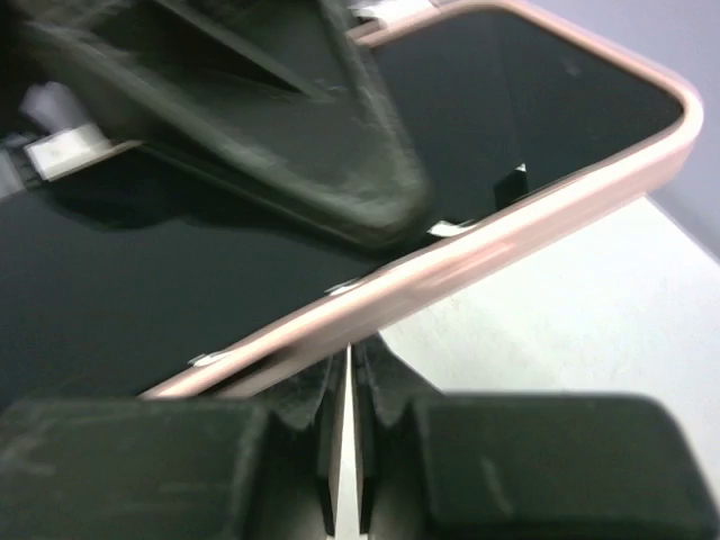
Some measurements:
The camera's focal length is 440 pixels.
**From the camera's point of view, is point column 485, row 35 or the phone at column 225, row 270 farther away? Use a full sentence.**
Of the phone at column 225, row 270 and point column 485, row 35, the one with the larger depth is point column 485, row 35.

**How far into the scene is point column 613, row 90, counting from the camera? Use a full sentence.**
From where the picture was taken, point column 613, row 90 is about 85 millimetres away.

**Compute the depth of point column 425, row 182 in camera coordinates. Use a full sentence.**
Point column 425, row 182 sits 77 millimetres from the camera.

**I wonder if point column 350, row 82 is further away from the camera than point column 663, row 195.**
No

